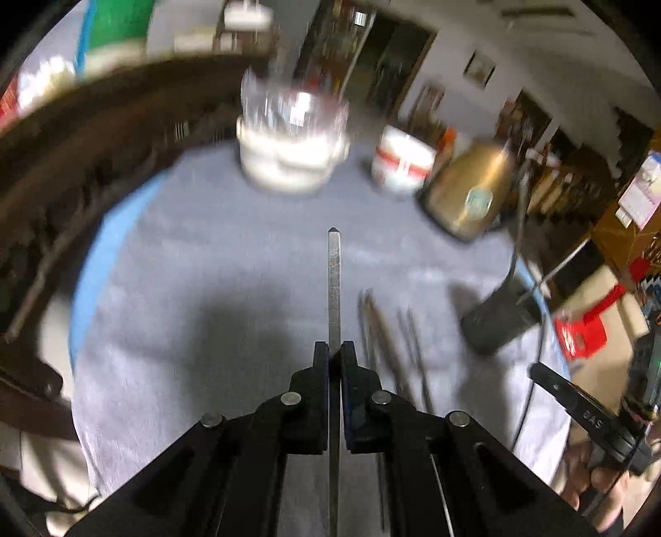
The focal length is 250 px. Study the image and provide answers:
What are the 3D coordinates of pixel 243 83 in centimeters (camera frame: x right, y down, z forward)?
(-12.8, -29.6, 27.3)

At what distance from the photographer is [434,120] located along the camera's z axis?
11.202 feet

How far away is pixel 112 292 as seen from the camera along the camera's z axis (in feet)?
0.638

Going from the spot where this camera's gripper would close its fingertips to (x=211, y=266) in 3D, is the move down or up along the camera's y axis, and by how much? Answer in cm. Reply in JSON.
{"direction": "up", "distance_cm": 5.4}

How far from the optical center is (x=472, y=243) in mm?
497

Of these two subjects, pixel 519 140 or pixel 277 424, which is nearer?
pixel 277 424

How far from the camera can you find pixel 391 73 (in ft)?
10.939

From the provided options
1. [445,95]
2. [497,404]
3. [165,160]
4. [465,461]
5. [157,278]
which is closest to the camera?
[465,461]

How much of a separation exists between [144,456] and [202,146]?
0.550 metres

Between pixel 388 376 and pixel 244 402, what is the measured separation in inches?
5.69

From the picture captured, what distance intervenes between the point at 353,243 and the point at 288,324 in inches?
6.39

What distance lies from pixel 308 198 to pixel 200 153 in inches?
9.05

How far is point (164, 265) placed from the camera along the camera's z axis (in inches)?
9.35

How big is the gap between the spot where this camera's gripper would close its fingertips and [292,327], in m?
0.125

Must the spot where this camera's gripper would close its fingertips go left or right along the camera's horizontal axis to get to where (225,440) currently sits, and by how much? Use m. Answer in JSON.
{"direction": "left", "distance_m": 0.031}

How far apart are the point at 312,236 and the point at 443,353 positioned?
231mm

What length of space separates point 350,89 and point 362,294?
4.969 metres

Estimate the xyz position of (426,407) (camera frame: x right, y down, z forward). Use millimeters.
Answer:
(104, 133, 236)

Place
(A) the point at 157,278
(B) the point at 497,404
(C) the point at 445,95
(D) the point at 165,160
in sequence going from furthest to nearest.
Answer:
(C) the point at 445,95 → (D) the point at 165,160 → (B) the point at 497,404 → (A) the point at 157,278

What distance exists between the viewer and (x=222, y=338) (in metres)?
0.218

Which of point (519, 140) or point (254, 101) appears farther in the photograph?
point (519, 140)

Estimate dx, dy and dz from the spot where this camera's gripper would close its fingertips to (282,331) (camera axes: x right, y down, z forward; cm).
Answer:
(-4.6, 1.2, 11.3)

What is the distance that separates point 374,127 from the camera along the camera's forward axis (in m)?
3.160

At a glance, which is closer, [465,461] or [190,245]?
[465,461]

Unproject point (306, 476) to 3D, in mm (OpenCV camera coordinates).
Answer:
(-19, 160, 167)

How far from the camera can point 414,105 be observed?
344.0 cm

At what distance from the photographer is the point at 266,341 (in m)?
0.231
